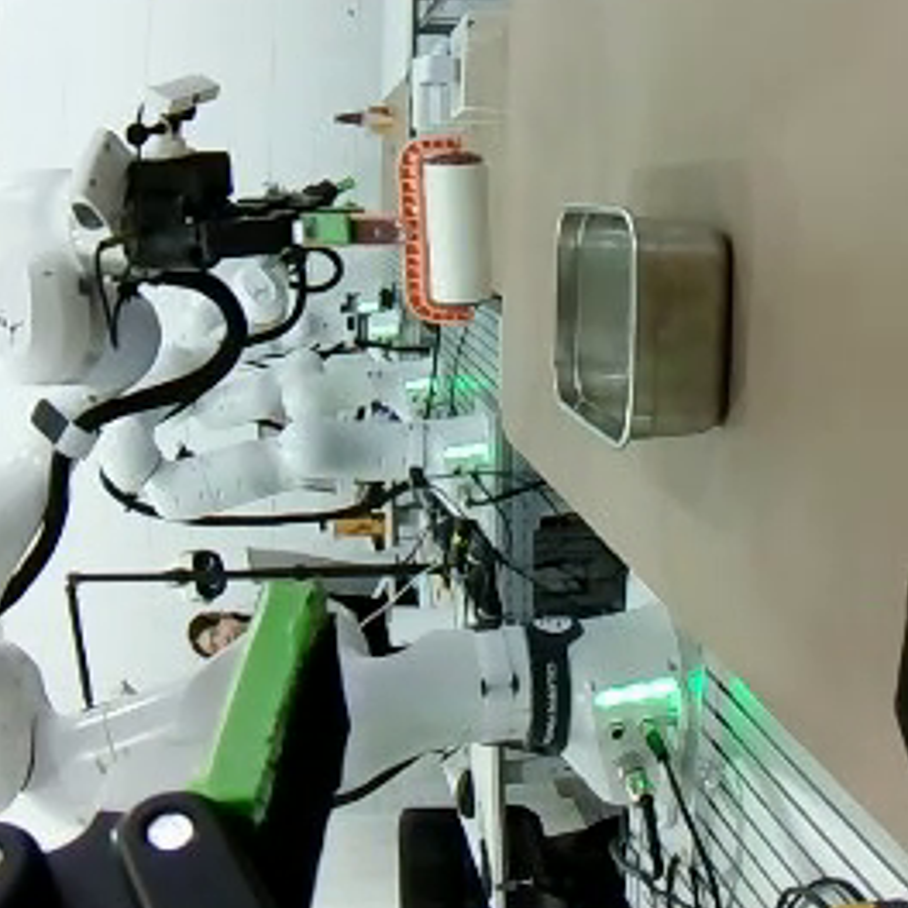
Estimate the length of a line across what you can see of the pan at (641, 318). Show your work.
Real size ~ 11.1 cm
Edges: (644, 218), (644, 438)
Apparent size = 438 - 218 = 220 px
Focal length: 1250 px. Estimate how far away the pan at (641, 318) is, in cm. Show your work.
Depth = focal length * real size / apparent size = 1250 * 11.1 / 220 = 63.1 cm
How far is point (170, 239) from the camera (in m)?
0.884
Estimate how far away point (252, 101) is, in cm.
415.1
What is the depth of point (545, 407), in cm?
109.4
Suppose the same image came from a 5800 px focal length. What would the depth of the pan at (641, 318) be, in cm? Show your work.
Depth = focal length * real size / apparent size = 5800 * 11.1 / 220 = 292.6 cm
